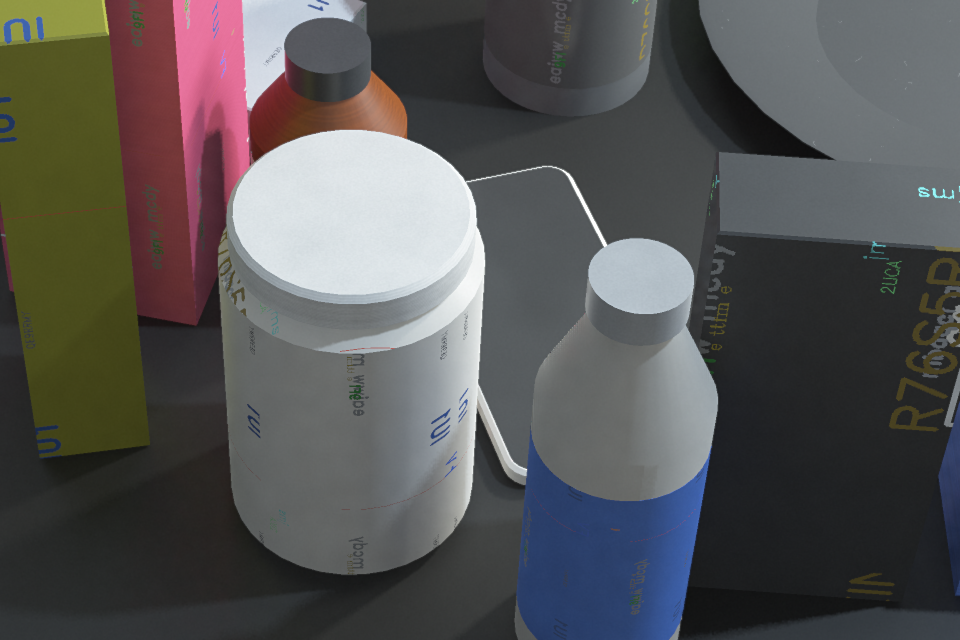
The distance between the camera and the jar at x=351, y=349 comes out to 27.5 inches.
Between the box at x=825, y=370 and the spot at x=402, y=289, the distance is 5.2 inches.
The distance from the camera to the spot at x=809, y=461 is 28.9 inches.
The spot at x=914, y=82 sits deeper in the scene than the spot at x=155, y=103, by 7.2 inches.
The bottle at x=617, y=457 and the jar at x=351, y=349 sit about 3.5 inches from each other.
The photo places the spot at x=431, y=275 at a depth of 27.3 inches.
